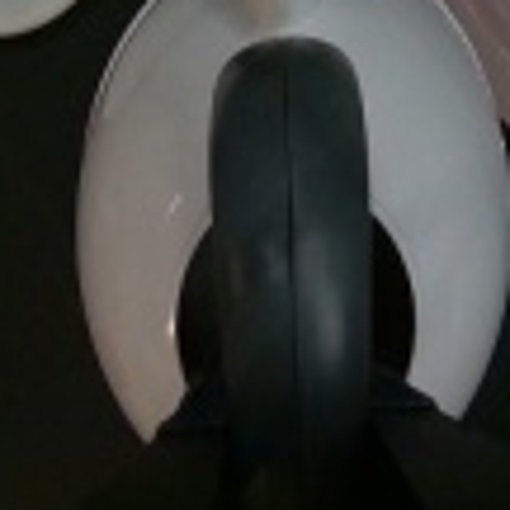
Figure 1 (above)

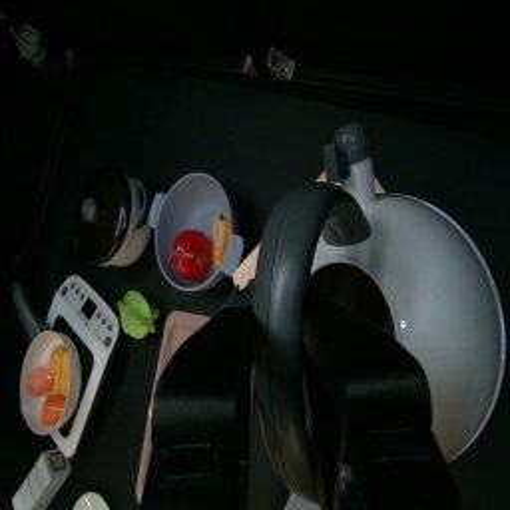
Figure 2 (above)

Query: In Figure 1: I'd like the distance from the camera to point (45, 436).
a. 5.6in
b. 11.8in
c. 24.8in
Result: b
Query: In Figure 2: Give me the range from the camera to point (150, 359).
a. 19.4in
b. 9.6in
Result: a
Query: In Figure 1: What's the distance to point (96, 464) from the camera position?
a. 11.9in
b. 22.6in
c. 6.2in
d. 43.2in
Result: a
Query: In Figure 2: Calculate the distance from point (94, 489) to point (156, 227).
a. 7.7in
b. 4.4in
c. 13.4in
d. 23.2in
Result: c
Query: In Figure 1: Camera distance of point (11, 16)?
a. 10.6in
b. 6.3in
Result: a
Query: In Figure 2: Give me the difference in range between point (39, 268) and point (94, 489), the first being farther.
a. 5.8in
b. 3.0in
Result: a
